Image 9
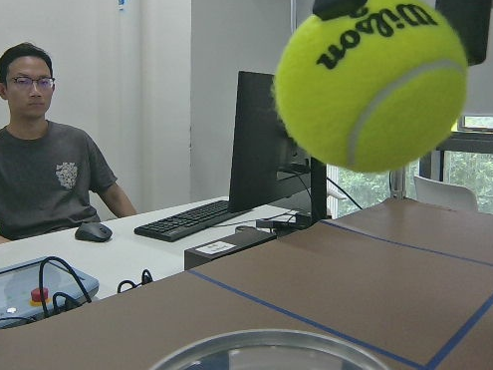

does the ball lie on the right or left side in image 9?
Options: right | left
right
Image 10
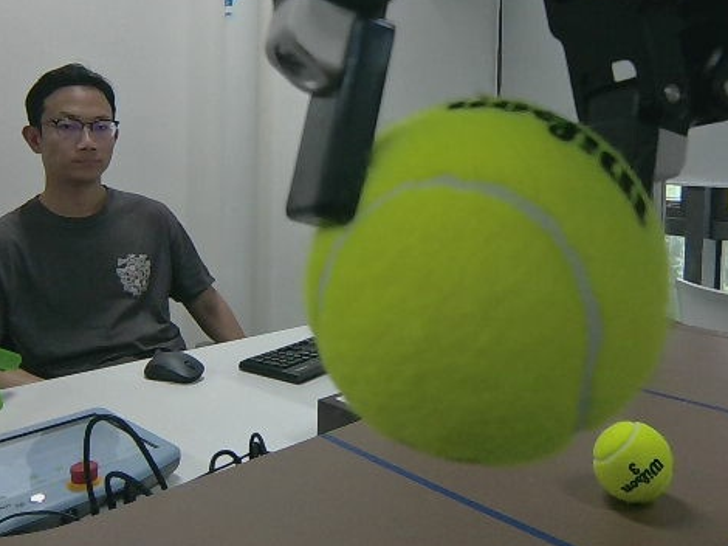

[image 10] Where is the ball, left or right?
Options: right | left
right
